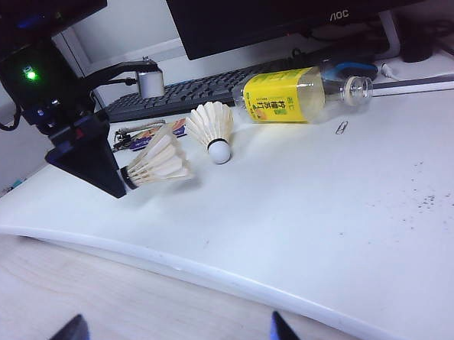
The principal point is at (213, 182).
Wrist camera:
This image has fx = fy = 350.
Give the bottle's location relative to the fingertip point as (x, y, z) in inches; axes follow the camera with x right, y down, z forward. -> (4.2, -5.4, 12.1)
From the spot where the gripper fingertips meet, where is the yellow label? I want three numbers in inches, along the camera axes x right, y down, z forward. -> (3.1, -5.8, 13.0)
